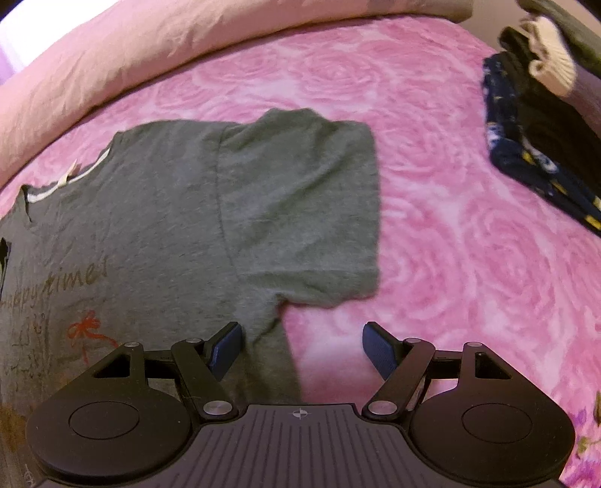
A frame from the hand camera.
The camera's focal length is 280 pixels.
Query: I'd like to know which is nearer the camera: point (284, 128) or point (91, 350).
Result: Point (91, 350)
Query: What depth does the camera see point (535, 213) at? Measure in cm.
Result: 20.0 cm
Query: Is point (462, 333) or is point (476, 205) the farther one from the camera?
Result: Point (476, 205)
Query: Distance of point (91, 215) from the lens? Measure in cm.
Result: 22.2 cm
Query: Can you estimate how far point (462, 333) is from point (401, 89)? Measure in cm.
Result: 27.6 cm
Query: what depth is point (401, 89) at
Measure in cm.
Result: 27.2 cm
Query: I'm wondering how far point (91, 350) is from point (476, 205). Measure in cm.
Result: 34.2 cm
